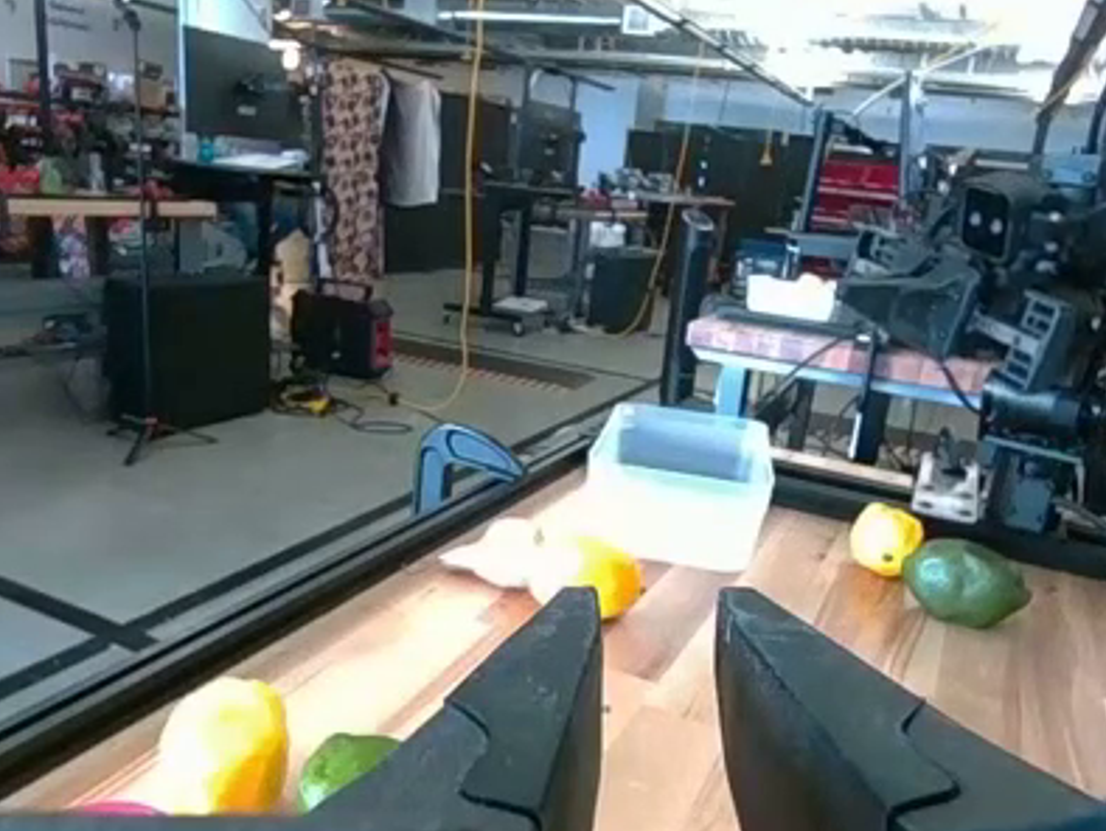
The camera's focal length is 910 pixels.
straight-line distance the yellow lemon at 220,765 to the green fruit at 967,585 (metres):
0.443
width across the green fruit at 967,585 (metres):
0.050
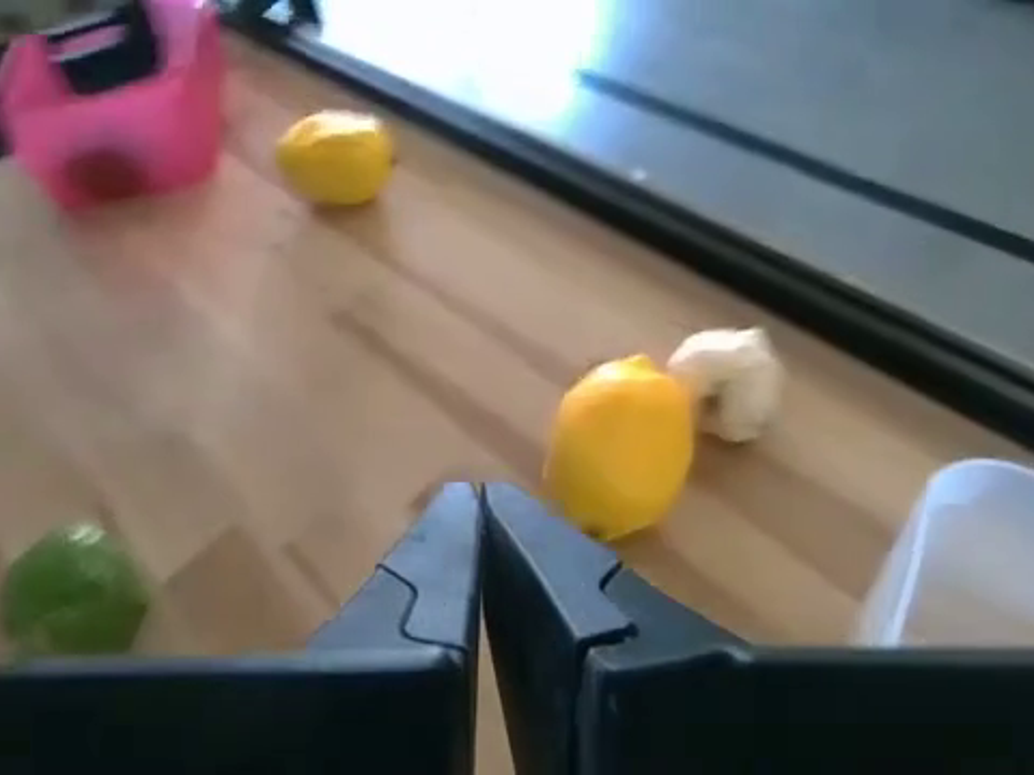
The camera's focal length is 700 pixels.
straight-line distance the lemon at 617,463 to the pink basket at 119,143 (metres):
0.348
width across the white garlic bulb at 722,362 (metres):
0.032
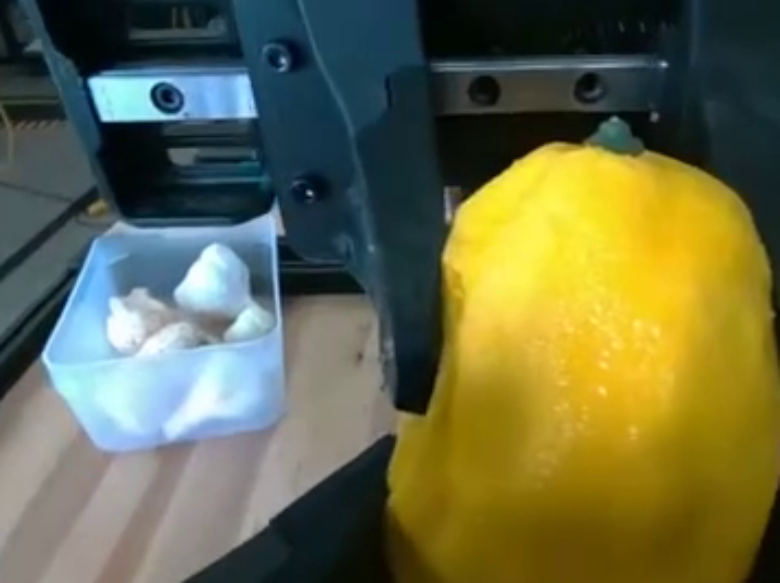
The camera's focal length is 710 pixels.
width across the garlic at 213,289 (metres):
0.052
